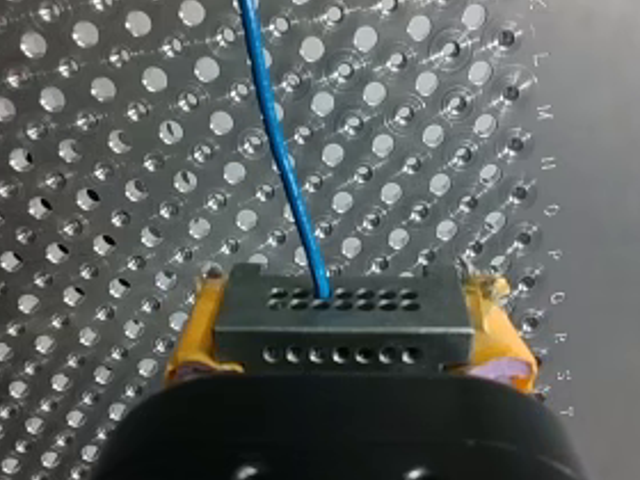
Range to the spot at pixel [170, 193], in mm? Roughly is fine. Answer in JSON.

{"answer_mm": 297}

Find the depth of the spot at pixel [542, 232]. Measure in mm. Roughly is fine. Answer in JSON.

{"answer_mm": 306}

How far from the camera would you say the spot at pixel [522, 24] is, in mm? Roughly is fine. Answer in JSON.

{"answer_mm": 276}

Estimate depth: the spot at pixel [122, 348]. Measure in mm. Roughly is fine. Answer in JSON.

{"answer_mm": 322}

i need the depth for the spot at pixel [131, 110]
Measure in mm. Roughly is fine. Answer in JSON.

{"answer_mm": 282}

Quick one: depth of the spot at pixel [17, 168], in mm? Roughly is fine. Answer in JSON.

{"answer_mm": 283}

How far off is the spot at pixel [634, 90] from whoever took this picture, in mm? Roughly is fine. Answer in JSON.

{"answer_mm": 283}

